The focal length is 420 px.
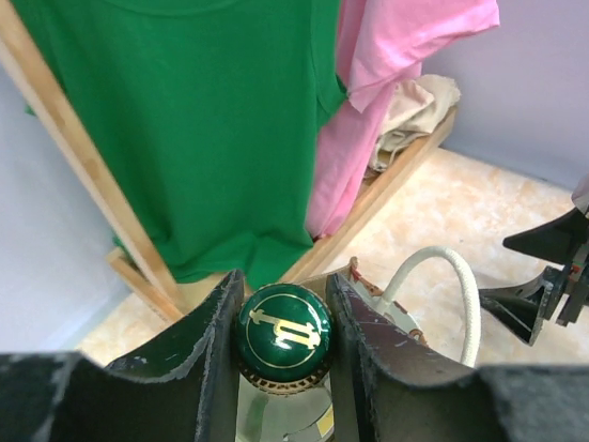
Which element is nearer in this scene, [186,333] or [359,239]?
[186,333]

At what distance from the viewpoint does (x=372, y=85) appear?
376mm

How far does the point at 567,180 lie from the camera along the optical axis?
0.688 metres

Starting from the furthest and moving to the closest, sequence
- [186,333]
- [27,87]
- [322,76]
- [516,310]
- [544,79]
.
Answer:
[544,79] > [516,310] > [322,76] > [27,87] > [186,333]

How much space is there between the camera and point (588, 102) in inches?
23.59

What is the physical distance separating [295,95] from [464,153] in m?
0.466

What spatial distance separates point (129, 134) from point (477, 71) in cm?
53.9

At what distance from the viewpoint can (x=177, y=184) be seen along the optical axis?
1.476ft

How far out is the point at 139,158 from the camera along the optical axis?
1.419 feet

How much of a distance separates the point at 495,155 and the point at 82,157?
0.648 metres

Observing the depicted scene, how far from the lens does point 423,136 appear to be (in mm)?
668

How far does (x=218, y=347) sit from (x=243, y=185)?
420 millimetres

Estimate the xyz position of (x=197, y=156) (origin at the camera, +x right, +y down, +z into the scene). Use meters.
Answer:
(-0.100, -0.066, 0.428)

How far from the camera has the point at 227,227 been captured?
21.86 inches

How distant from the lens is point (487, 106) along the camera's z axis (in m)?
0.693

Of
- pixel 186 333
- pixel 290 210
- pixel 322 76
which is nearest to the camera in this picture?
pixel 186 333

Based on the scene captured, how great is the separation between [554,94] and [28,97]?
0.666 metres

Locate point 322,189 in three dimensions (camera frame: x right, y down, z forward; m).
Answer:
(0.033, -0.037, 0.503)

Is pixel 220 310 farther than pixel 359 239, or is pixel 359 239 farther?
pixel 359 239

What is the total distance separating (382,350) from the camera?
0.257ft

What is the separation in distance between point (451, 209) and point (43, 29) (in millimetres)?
553

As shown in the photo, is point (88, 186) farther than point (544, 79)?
No

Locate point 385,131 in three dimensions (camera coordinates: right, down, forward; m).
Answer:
(0.136, -0.135, 0.634)
